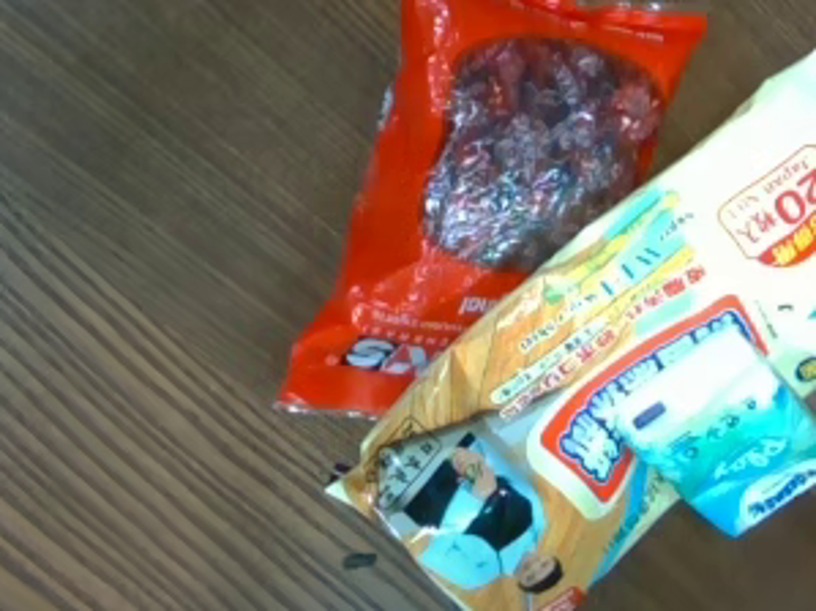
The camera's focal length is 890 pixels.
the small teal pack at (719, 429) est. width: 1.9 inches.
